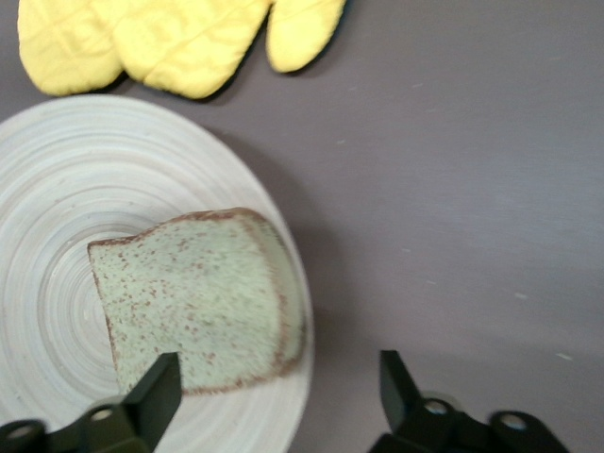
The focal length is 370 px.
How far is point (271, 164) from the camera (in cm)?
24.6
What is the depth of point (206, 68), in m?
0.23
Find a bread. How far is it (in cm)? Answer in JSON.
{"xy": [197, 302], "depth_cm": 20.6}
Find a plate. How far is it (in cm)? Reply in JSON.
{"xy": [84, 179], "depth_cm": 24.5}
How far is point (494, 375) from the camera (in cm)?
22.2
